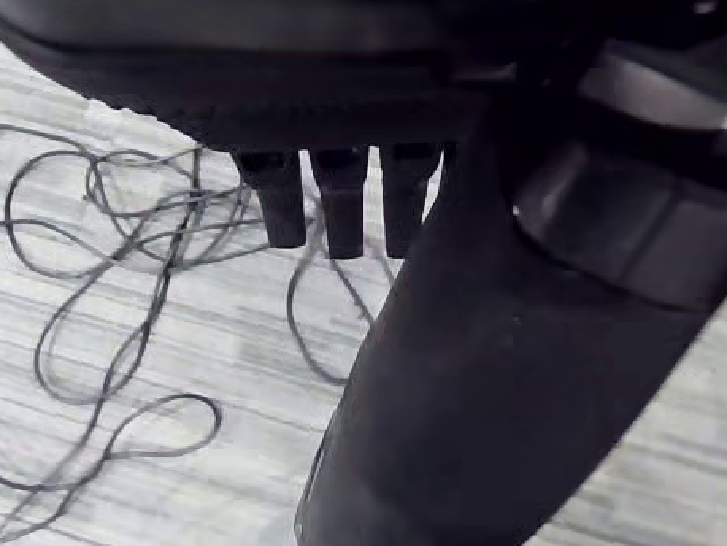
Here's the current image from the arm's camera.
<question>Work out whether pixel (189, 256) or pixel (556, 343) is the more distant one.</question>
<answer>Pixel (189, 256).</answer>
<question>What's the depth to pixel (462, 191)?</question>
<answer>0.053 meters.</answer>
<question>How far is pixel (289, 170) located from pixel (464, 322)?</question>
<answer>0.092 meters.</answer>
